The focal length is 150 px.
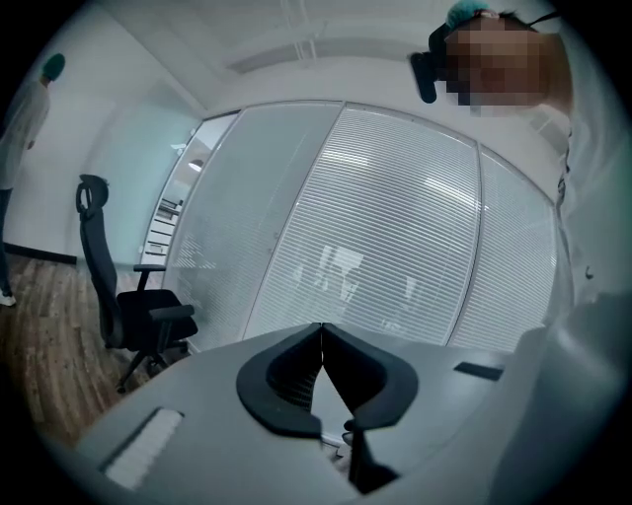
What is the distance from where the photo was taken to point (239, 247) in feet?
3.046

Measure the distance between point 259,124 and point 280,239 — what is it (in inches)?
46.34

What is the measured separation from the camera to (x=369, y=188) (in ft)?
2.606

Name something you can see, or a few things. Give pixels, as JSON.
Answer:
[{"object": "slatted glass wall", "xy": [394, 217]}, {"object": "black chair", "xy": [128, 316]}]

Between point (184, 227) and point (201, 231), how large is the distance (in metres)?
0.309

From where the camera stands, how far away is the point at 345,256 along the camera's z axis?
0.772 meters

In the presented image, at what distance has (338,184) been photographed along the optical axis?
2.749 feet

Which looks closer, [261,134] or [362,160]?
[362,160]

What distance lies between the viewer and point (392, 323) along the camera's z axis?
67.1cm

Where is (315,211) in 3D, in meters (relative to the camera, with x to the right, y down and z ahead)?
(-0.011, -0.228, 0.844)

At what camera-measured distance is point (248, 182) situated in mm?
995

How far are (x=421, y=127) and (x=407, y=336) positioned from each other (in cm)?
139.1

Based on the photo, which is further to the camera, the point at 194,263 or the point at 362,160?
the point at 194,263

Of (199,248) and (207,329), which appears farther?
(199,248)

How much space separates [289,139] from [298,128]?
129mm

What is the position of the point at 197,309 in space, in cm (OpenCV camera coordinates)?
(-96.4, 46.9, 96.0)

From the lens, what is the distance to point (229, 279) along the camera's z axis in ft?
3.001

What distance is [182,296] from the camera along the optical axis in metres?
1.018
